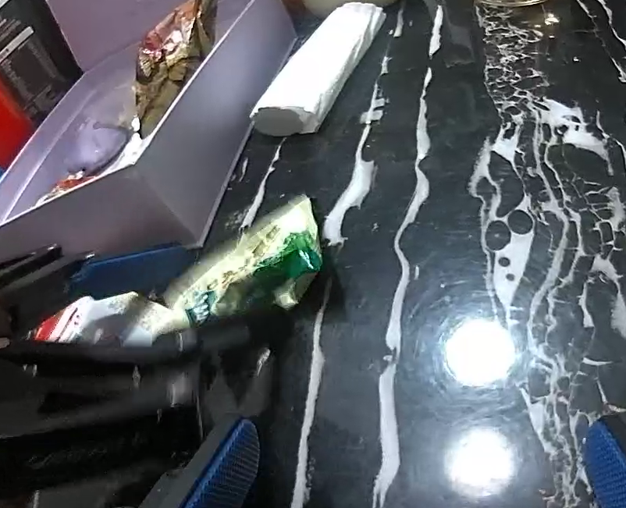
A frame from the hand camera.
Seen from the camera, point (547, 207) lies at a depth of 0.165 meters.
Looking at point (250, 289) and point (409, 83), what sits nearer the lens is point (250, 289).
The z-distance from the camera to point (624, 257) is 0.138 meters.
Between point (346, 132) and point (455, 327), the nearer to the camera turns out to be point (455, 327).
